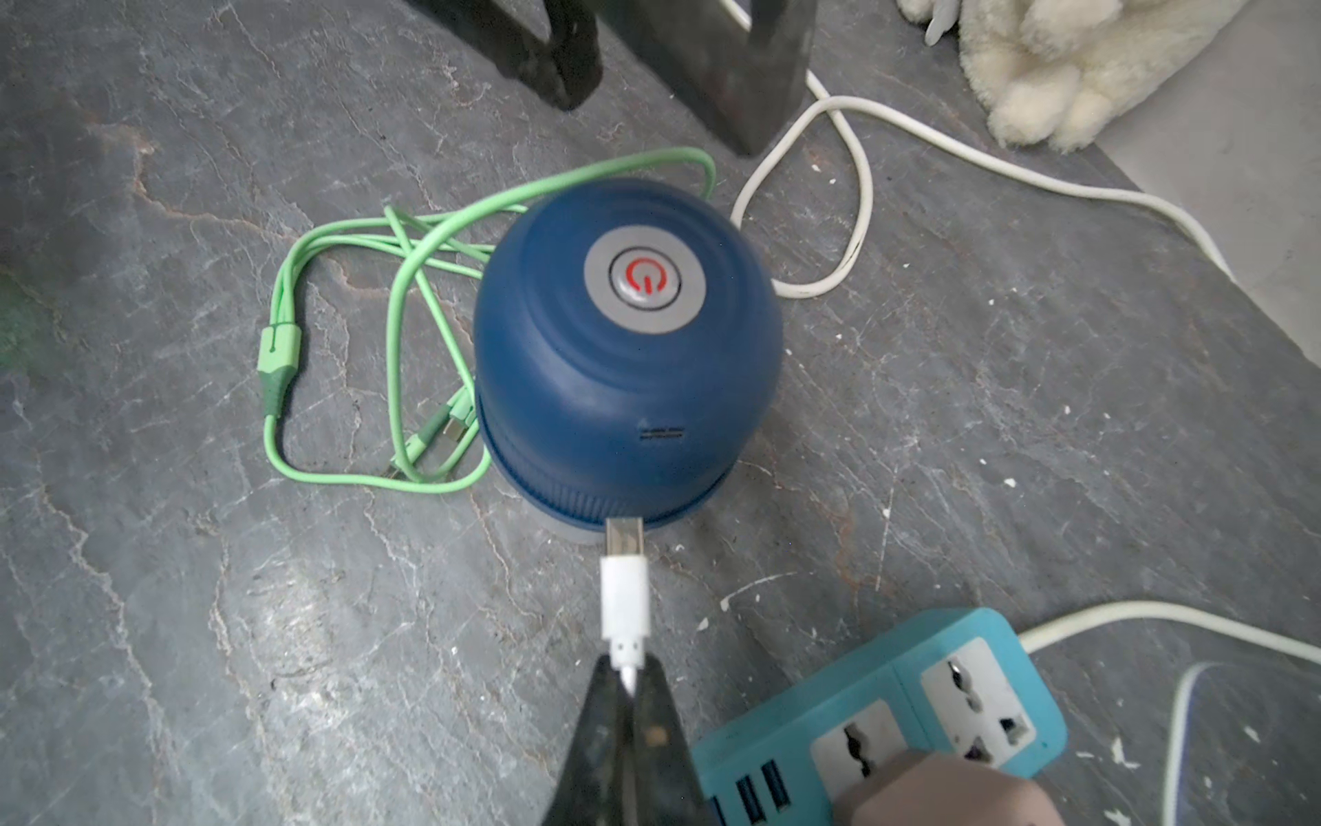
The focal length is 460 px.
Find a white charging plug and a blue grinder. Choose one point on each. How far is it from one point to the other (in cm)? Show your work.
White charging plug: pixel (625, 593), depth: about 8.7 cm
Blue grinder: pixel (623, 343), depth: about 10.2 cm
Difference across the image: about 4.6 cm
Depth difference = 10.2 - 8.7 = 1.5 cm
Distance = sqrt(difference across the image^2 + depth difference^2) = sqrt(4.6^2 + 1.5^2) = 4.8 cm
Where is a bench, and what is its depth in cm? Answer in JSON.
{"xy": [215, 607], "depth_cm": 16.6}
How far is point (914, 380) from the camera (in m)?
0.256
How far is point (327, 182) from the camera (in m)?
0.244
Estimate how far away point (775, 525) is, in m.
0.211
